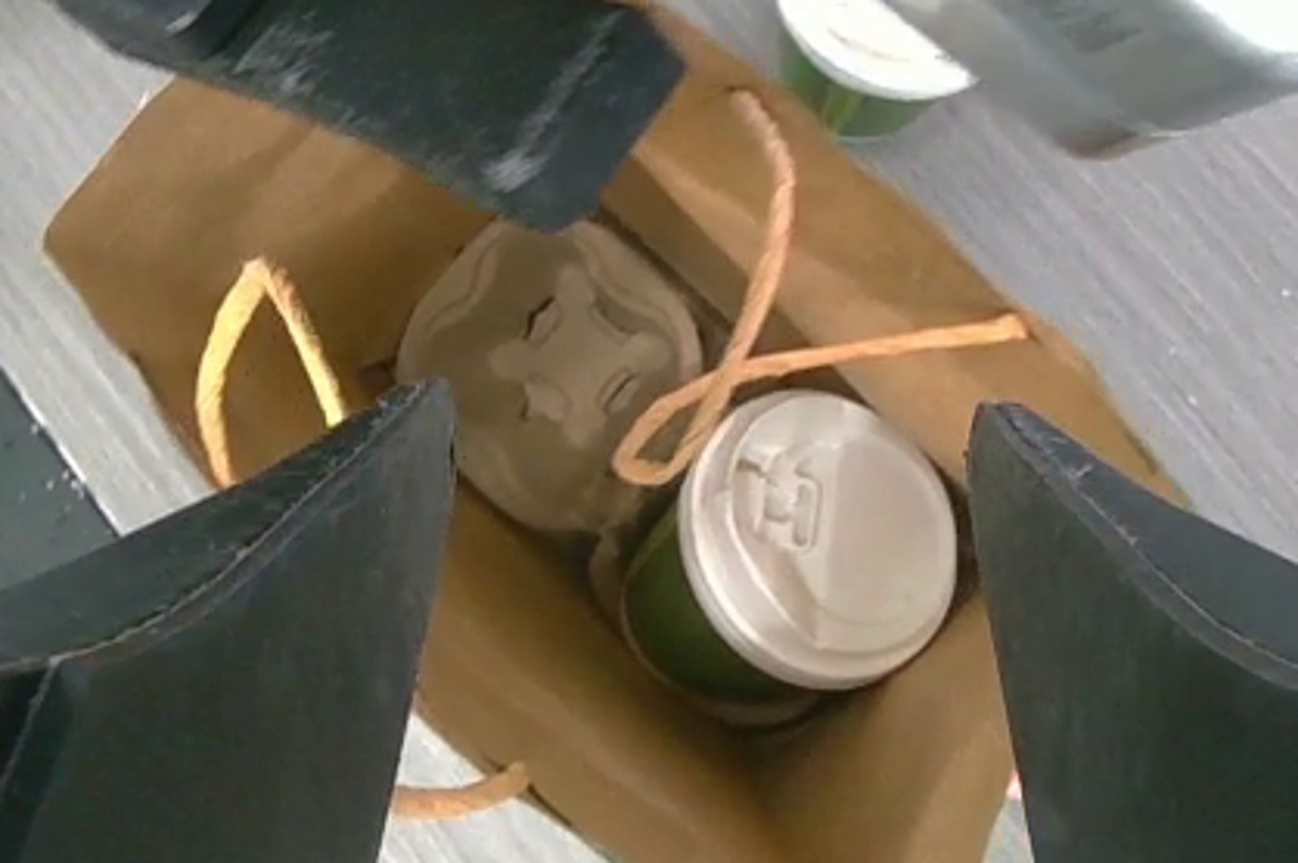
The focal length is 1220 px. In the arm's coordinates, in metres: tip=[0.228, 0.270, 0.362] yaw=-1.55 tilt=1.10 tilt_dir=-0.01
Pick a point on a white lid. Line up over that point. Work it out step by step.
White lid: pixel (852, 35)
Where the gripper would land: (678, 506)
Gap right in the picture ≈ 0.056 m
Gap up in the picture ≈ 0.156 m
Picture right, in the arm's axes = (cos(yaw), sin(yaw)) = (cos(-1.55), sin(-1.55)) = (0.021, -1.000)
Picture up, in the arm's axes = (-sin(yaw), cos(yaw)) = (1.000, 0.021)
Move = gap right · picture right + gap up · picture up = 0.056 · (0.021, -1.000) + 0.156 · (1.000, 0.021) = (0.157, -0.053) m
Goal = tip + move = (0.228, 0.270) + (0.157, -0.053) = (0.385, 0.217) m
Length of the move = √(0.157² + (-0.053)²) = 0.166 m
Lined up before moving (within 0.02 m)? 0.166 ≥ 0.02, so no
